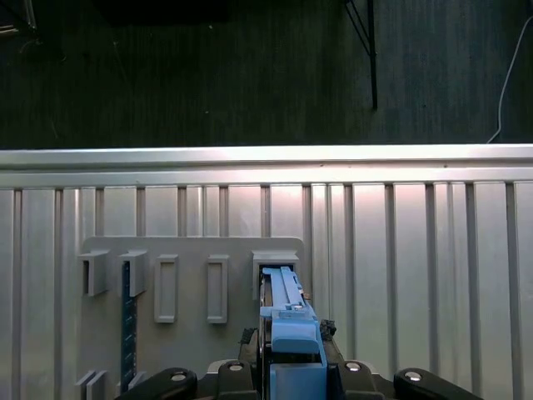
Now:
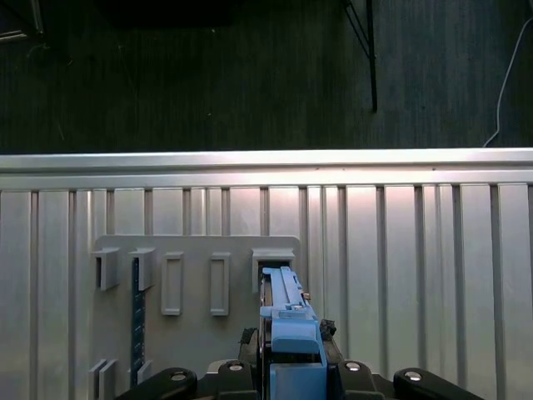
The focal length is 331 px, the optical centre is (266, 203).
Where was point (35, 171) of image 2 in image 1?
[18, 167]
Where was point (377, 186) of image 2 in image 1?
[386, 184]
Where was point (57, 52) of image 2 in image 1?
[51, 48]
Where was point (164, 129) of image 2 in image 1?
[160, 127]
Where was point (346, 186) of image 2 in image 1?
[352, 184]
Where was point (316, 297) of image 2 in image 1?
[320, 301]
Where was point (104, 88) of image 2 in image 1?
[99, 86]
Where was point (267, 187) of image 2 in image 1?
[269, 185]
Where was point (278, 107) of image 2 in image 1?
[277, 106]
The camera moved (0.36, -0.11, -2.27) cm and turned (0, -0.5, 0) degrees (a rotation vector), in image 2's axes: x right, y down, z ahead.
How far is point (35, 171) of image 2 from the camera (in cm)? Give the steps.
Same point in image 1: (18, 167)
Lens distortion: small
With the camera's turn undone = (18, 167) rotated by (0, 0.5, 0) degrees = (22, 167)
Parallax in x = 22 - 35 = -13 px
Pixels from centre = 22 - 266 = -244 px
Depth = (focal length × move right - pixels from centre × move ahead) / parallax = (331 × 0.36 - (-244) × (-2.27)) / (-13) = (119.16 - 553.88) / (-13) = -434.72 / (-13) = 33.4 cm
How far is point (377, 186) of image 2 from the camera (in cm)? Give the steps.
Same point in image 1: (386, 184)
Lens distortion: small
With the camera's turn undone = (386, 184) rotated by (0, 0.5, 0) degrees = (389, 184)
Parallax in x = 389 - 377 = 12 px
Pixels from centre = 389 - 266 = 123 px
Depth = (focal length × move right - pixels from centre × move ahead) / parallax = (331 × 0.36 - 123 × (-2.27)) / 12 = (119.16 - (-279.21)) / 12 = 398.37 / 12 = 33.2 cm
